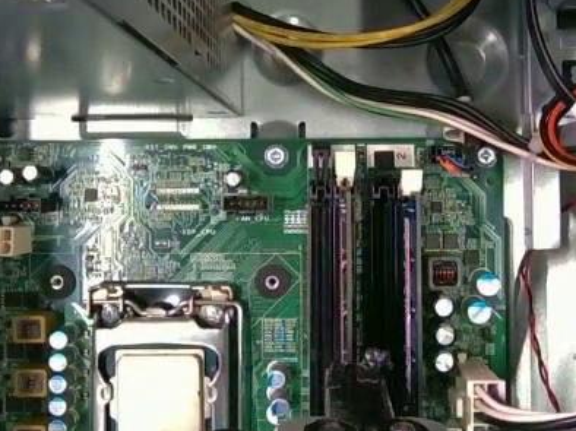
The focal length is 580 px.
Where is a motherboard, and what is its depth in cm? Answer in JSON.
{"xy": [76, 307], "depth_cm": 19.9}
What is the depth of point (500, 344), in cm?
19.3
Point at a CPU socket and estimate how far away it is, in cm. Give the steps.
Position in the image: (167, 365)
Opposite edges: (94, 380), (243, 377)
Apparent size = sqrt((243 - 94)**2 + (380 - 377)**2) = 149 px
Actual size ~ 5.0 cm
Depth = focal length * actual size / apparent size = 580 * 5.0 / 149 = 19.5 cm
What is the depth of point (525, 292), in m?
0.21
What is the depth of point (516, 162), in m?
0.21
